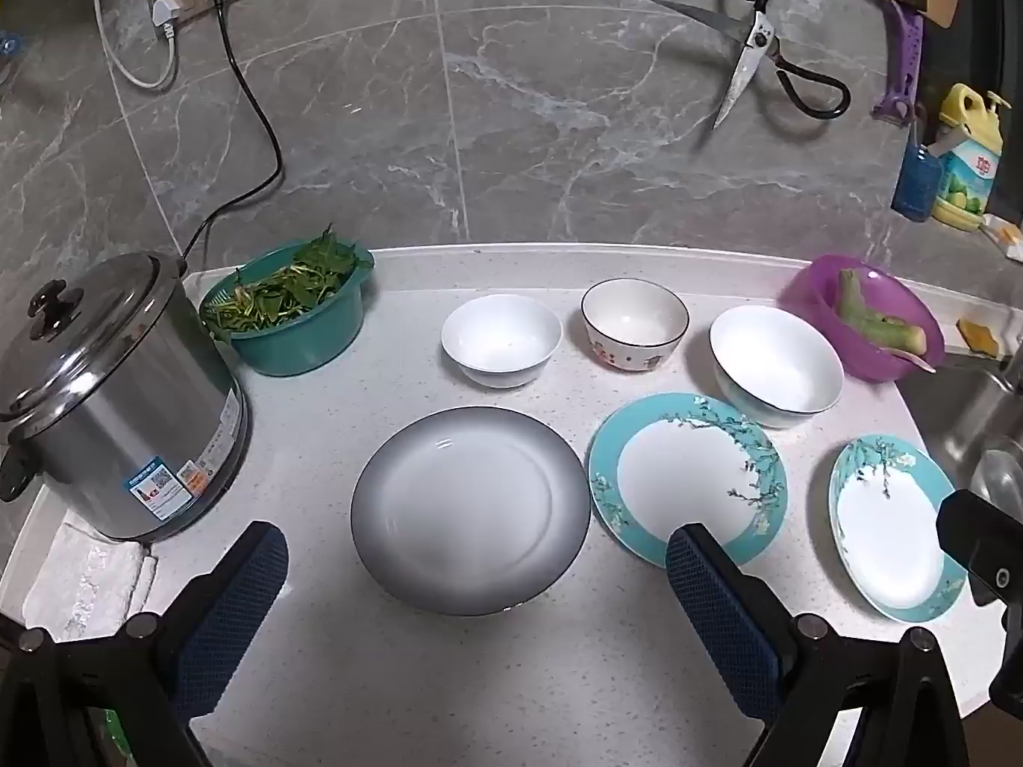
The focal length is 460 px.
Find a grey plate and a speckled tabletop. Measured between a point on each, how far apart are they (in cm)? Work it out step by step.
Grey plate: pixel (468, 510), depth ≈ 38.3 cm
Speckled tabletop: pixel (490, 700), depth ≈ 27.6 cm
Offset in the image plane ≈ 12.1 cm
Depth offset = 38.3 − 27.6 = 10.7 cm
Total distance = √(offset in the image plane² + depth offset²) = √(12.1² + 10.7²) = 16.2 cm
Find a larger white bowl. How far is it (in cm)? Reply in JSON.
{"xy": [776, 365], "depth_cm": 46.2}
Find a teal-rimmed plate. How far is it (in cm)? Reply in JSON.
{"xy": [688, 477], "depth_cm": 38.1}
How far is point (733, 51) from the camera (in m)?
0.326
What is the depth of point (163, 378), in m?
0.317
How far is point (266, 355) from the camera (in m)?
0.484
